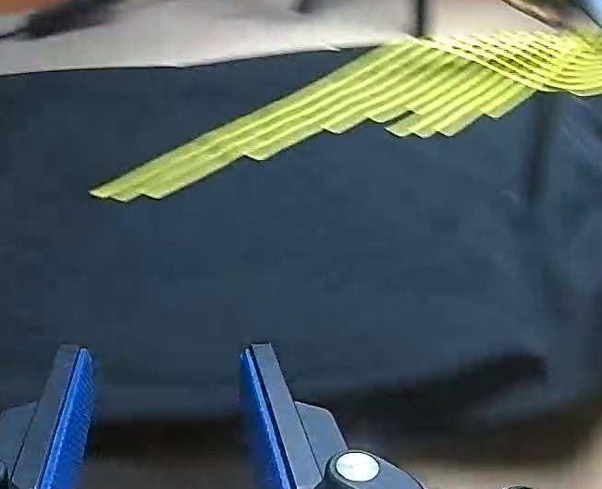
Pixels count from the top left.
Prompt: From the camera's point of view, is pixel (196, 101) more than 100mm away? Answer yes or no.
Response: yes

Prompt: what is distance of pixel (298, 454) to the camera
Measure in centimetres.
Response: 8.7cm

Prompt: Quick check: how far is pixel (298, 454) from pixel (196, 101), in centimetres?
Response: 21.5cm

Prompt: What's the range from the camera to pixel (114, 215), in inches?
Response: 8.6in

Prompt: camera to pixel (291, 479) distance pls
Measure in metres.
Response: 0.082m

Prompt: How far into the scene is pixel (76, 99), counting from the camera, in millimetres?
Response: 253mm

